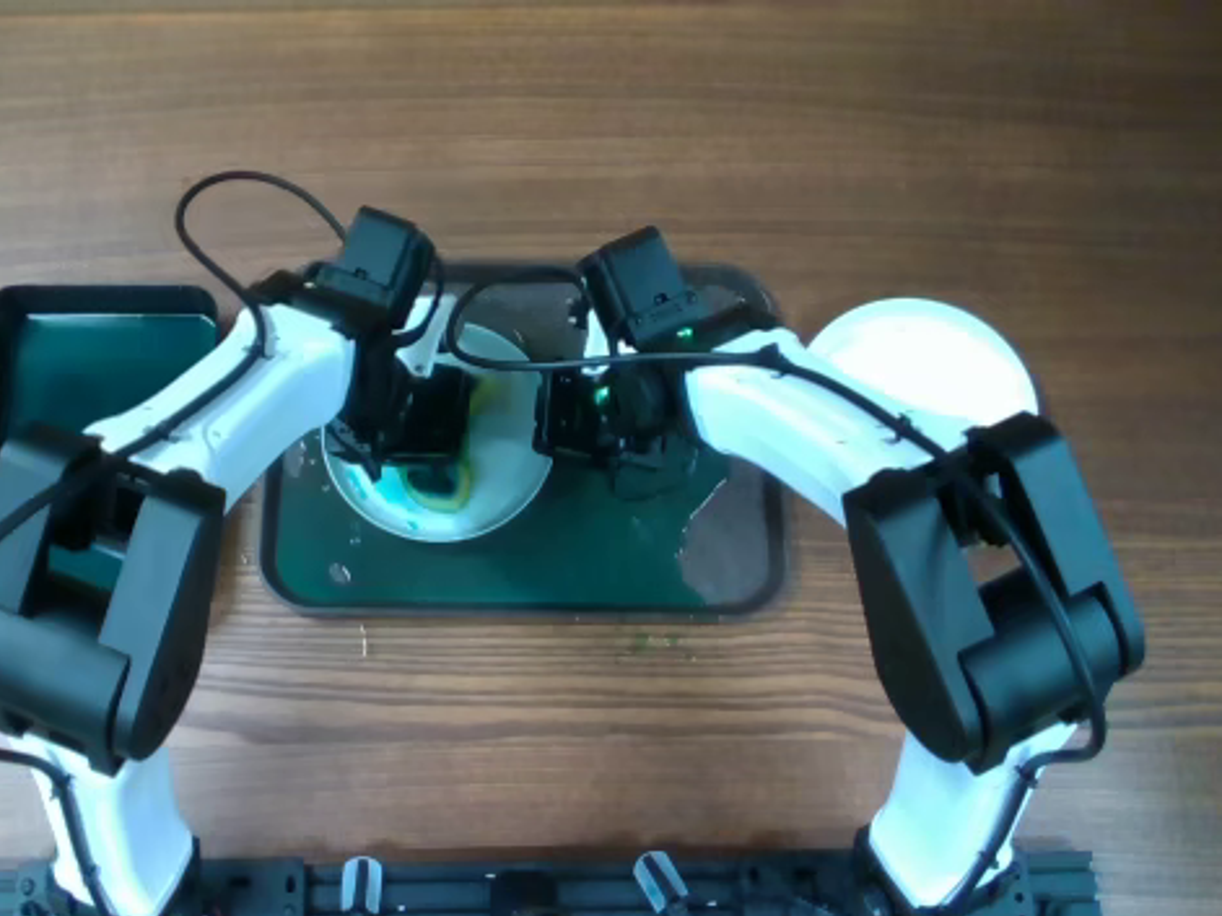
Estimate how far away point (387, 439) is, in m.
0.81
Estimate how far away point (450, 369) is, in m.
0.83
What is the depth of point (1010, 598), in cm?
49.8
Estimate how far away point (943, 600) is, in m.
0.48
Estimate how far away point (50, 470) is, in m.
0.48
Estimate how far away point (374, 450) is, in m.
0.83
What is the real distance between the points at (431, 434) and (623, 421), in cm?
13.2
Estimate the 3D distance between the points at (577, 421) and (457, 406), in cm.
8.7
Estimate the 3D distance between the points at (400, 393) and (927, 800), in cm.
39.6
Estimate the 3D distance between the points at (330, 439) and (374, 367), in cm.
17.9
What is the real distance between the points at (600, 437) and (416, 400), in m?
0.13
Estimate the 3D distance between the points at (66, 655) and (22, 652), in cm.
1.9
